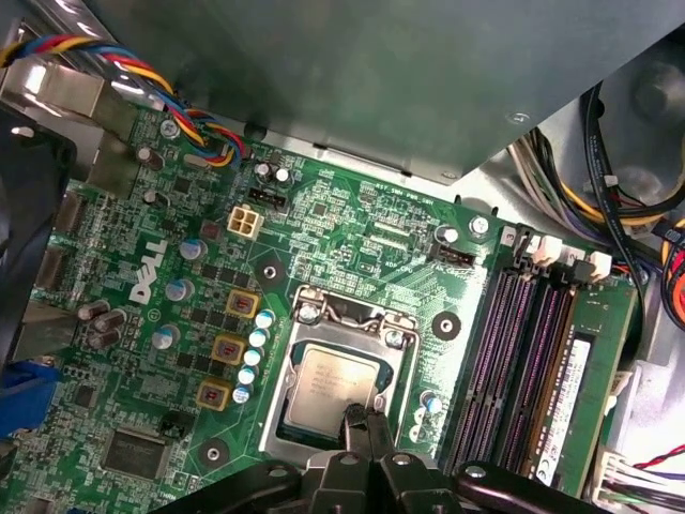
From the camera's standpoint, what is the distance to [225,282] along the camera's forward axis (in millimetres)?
172

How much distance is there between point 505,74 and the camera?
0.094 metres

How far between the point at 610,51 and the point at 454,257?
100 mm

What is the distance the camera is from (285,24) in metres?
0.101

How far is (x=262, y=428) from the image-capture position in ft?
0.549

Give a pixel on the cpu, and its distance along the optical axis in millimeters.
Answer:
(330, 381), 166 millimeters

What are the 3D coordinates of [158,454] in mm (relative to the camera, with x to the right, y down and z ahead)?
(-73, 76, 167)

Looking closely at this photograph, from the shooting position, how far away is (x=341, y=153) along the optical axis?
7.19 inches

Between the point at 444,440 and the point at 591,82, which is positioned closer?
the point at 591,82

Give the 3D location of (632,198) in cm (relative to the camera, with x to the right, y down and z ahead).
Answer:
(12.6, -2.8, 18.2)

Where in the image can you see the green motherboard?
[353,229]

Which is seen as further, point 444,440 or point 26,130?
point 444,440

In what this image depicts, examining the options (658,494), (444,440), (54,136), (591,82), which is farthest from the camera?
(444,440)

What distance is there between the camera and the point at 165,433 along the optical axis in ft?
0.528

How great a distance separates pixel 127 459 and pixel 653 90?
0.284 metres

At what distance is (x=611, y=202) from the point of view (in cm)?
16.9

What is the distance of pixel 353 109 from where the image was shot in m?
0.138

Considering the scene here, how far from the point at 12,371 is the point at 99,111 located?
0.100 metres

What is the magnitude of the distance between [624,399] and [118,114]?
9.66 inches
